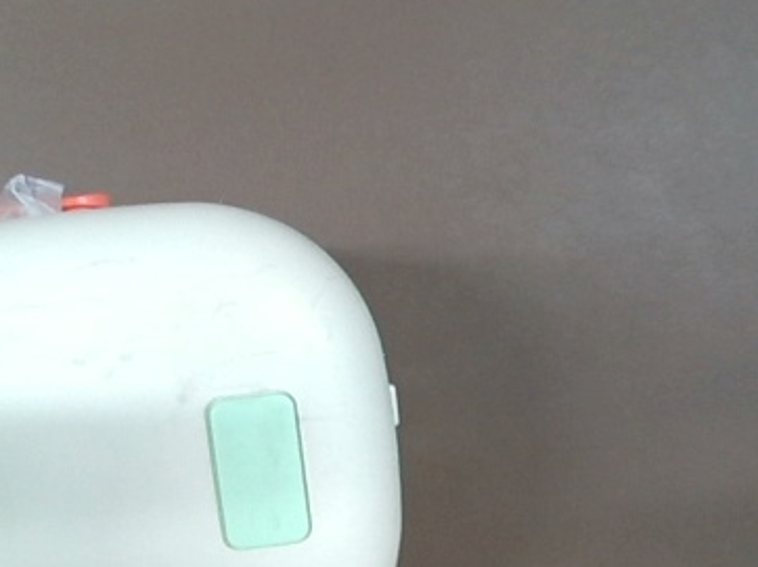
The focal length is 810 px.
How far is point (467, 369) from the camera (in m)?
0.414
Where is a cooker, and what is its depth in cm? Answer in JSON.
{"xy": [91, 461], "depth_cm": 23.2}
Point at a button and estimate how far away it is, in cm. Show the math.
Pixel: (260, 469)
Endpoints: (248, 393), (270, 547)
Size in pixels = sqrt((270 - 248)^2 + (547 - 393)^2) = 156 px
Real size ≈ 4.5 cm
Distance from the camera = focal length * real size / size in pixels = 810 * 4.5 / 156 = 23.4 cm
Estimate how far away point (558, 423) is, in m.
0.417
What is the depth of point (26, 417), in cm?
23.1
